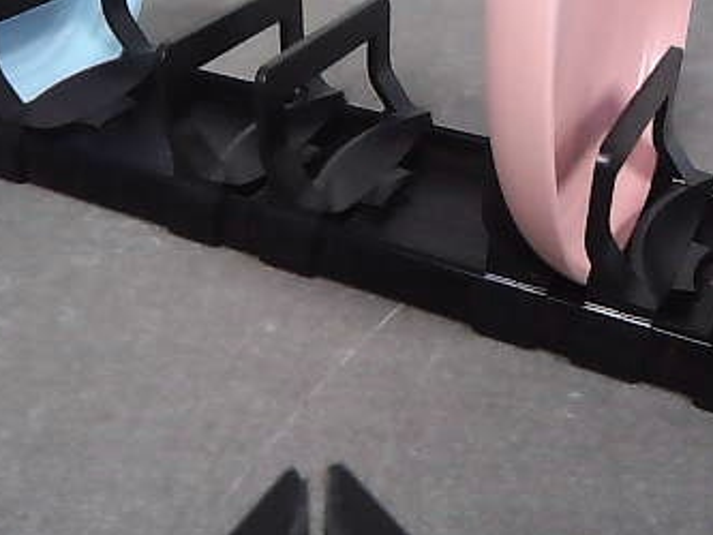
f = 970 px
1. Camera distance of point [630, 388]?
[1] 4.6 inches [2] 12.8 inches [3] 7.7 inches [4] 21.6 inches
[2]
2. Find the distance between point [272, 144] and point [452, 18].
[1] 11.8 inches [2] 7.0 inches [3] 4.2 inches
[1]
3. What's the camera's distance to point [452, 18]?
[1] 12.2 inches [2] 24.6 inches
[2]
